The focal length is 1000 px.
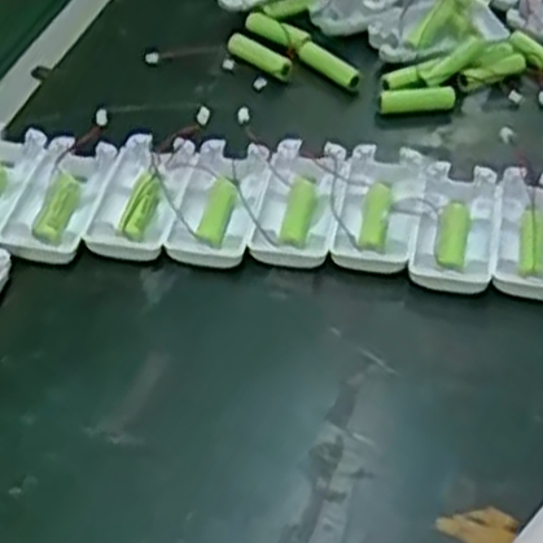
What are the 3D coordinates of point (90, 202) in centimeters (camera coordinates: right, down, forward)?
(-10.5, -3.9, 58.9)

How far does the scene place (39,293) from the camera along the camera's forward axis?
548 millimetres

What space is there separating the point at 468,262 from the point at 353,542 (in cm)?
18.4

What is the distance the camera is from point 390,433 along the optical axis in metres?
0.477

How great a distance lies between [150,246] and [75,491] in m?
0.155

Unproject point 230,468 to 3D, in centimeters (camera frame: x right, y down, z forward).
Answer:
(-2.0, 9.2, 46.2)

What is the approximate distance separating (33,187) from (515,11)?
382mm

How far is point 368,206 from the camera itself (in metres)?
0.581

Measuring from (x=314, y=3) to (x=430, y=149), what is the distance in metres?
0.165

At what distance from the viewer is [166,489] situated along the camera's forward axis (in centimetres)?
45.3

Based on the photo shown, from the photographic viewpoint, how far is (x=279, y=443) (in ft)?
1.559

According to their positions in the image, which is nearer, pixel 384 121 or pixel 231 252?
pixel 231 252

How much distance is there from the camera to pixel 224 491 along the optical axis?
0.452 m

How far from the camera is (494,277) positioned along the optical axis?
1.764ft

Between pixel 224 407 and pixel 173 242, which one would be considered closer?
pixel 224 407

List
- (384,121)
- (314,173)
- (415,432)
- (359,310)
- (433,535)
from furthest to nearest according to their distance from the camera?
1. (384,121)
2. (314,173)
3. (359,310)
4. (415,432)
5. (433,535)

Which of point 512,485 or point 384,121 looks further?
point 384,121

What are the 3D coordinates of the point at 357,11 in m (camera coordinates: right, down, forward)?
(0.062, -0.186, 0.730)

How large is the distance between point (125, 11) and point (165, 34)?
0.052 metres

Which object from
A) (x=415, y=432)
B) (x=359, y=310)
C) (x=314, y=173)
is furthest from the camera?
(x=314, y=173)

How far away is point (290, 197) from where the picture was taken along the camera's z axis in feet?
1.913

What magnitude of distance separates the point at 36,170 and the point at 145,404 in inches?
7.26

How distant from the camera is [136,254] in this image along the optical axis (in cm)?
55.7
